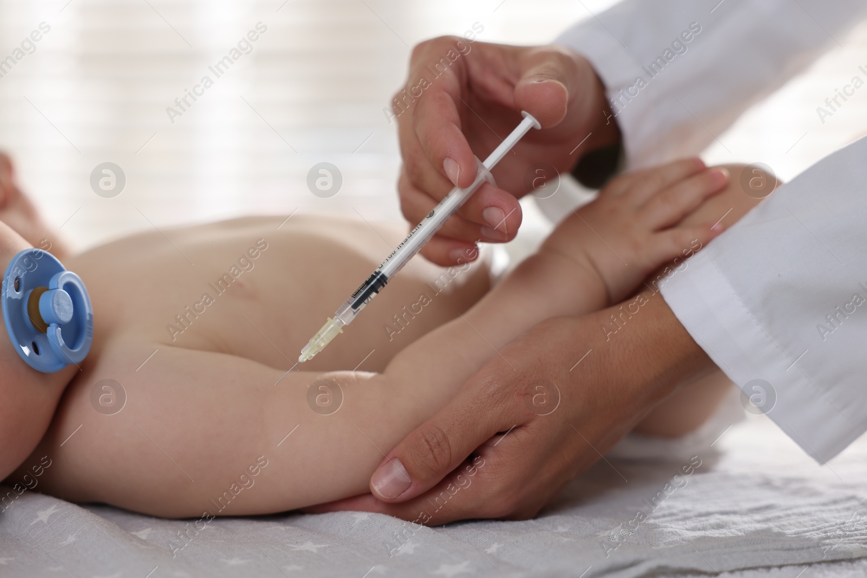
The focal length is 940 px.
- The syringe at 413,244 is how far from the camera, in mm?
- 339 millimetres.
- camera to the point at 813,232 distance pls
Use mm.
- 318 millimetres.
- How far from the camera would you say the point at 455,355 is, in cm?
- 34.6 centimetres.
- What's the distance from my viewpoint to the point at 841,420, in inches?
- 12.8 inches.
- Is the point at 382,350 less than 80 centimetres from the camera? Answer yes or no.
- Yes.
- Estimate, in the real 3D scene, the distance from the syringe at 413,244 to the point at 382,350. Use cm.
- 6.5 centimetres.
